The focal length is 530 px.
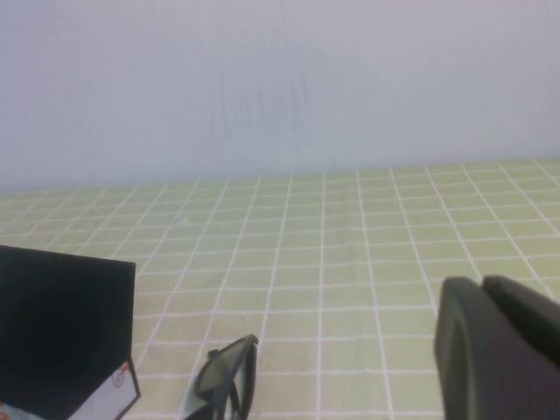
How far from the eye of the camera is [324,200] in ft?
2.36

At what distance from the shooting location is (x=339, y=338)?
0.44 m

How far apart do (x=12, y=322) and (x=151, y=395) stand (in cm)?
11.9

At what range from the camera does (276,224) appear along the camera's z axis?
2.165 feet

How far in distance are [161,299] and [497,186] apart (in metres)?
0.47

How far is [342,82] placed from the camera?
2.407 feet

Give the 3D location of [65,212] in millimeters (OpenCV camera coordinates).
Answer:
(-304, -13, 764)

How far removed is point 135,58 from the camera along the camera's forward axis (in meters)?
0.74

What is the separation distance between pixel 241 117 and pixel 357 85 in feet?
0.56

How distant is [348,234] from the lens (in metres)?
0.62

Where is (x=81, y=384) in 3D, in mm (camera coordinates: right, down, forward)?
(-133, 111, 364)

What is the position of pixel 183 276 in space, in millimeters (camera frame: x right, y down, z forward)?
(-100, 58, 559)

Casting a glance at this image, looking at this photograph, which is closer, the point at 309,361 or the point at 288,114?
the point at 309,361

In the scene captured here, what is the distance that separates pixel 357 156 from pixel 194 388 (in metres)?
0.49

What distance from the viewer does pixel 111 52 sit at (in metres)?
0.74

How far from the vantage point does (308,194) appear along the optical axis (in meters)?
0.74

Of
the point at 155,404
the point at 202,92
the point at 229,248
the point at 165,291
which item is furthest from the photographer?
the point at 202,92

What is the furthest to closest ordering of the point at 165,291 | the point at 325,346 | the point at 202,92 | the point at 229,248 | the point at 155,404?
the point at 202,92 → the point at 229,248 → the point at 165,291 → the point at 325,346 → the point at 155,404

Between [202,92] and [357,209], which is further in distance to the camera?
[202,92]

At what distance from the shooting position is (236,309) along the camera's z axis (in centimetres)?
49.3

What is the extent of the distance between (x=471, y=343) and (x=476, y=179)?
2.302 ft

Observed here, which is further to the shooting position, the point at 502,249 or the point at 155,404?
the point at 502,249

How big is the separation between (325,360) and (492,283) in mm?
321
